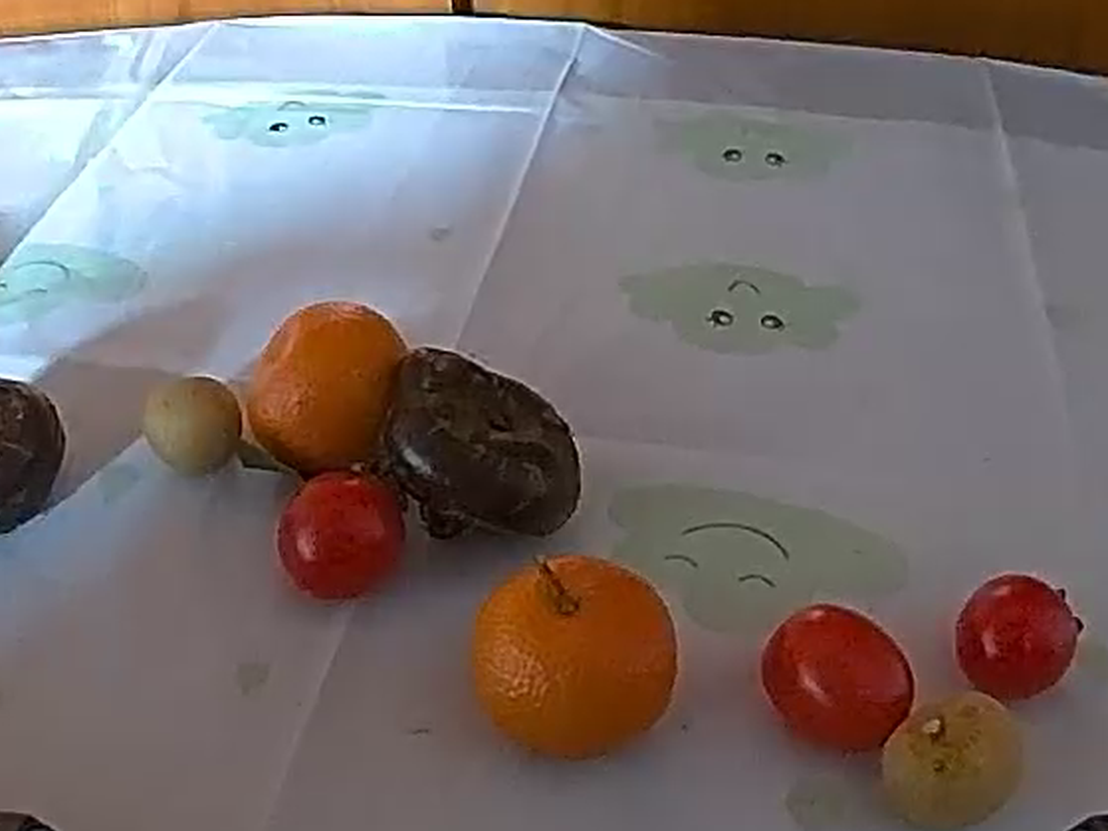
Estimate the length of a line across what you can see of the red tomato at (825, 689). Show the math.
Real size: about 2.7 cm
Endpoints: (789, 730), (881, 629)
Size in the image = sqrt((881 - 789)^2 + (730 - 629)^2) = 137 px
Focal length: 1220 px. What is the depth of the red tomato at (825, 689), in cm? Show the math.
Distance from the camera = focal length * real size / size in the image = 1220 * 2.7 / 137 = 24.0 cm
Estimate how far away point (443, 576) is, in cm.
26.9
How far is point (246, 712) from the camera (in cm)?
24.1
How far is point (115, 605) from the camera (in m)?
0.261
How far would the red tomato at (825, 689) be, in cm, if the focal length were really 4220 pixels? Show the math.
Distance from the camera = focal length * real size / size in the image = 4220 * 2.7 / 137 = 83.2 cm
